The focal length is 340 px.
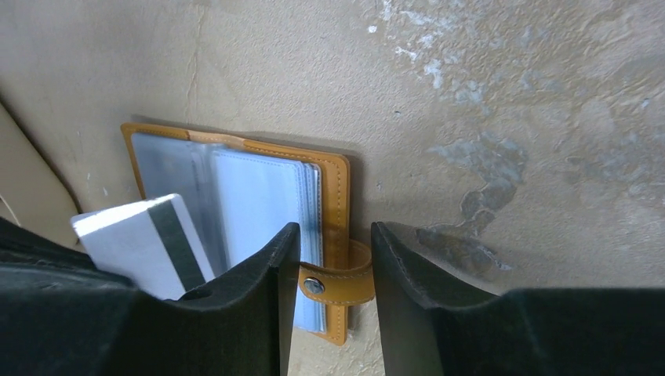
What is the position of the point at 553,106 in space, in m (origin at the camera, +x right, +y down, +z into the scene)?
(0.066, -0.027, 0.104)

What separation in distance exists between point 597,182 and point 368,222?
8.4 centimetres

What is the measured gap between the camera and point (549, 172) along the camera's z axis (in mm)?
111

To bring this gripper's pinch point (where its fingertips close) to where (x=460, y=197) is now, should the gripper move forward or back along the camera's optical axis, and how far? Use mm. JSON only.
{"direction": "back", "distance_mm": 22}

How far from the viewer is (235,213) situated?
18.0 cm

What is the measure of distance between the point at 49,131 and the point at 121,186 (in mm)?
95

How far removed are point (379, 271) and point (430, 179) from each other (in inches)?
1.66

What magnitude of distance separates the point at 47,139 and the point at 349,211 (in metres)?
0.290

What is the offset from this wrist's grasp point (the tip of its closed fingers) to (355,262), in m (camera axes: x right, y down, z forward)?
(0.009, 0.016, 0.008)

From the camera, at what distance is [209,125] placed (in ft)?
0.595

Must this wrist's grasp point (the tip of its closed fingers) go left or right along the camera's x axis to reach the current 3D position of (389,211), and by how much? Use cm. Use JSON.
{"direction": "right", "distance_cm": 2.3}

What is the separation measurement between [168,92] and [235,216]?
0.261 feet

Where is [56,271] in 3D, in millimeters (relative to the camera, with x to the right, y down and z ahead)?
(-139, 38, 165)

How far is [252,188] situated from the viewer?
16.7cm

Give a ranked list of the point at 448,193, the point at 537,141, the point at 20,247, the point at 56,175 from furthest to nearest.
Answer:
1. the point at 56,175
2. the point at 20,247
3. the point at 448,193
4. the point at 537,141

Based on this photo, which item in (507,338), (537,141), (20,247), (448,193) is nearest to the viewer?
(507,338)

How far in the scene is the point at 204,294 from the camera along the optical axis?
0.073 m

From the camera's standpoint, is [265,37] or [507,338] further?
[265,37]

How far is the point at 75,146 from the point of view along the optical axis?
26.5 cm

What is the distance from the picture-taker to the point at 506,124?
0.112 meters

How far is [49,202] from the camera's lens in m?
0.277

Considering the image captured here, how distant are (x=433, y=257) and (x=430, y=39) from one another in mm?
84

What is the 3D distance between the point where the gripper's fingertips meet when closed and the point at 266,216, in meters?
0.040

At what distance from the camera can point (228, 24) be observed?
0.501 ft

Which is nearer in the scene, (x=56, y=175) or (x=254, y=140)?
(x=254, y=140)

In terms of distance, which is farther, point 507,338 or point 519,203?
point 519,203

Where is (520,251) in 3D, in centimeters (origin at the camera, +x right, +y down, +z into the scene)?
(6.7, 2.1, 12.4)
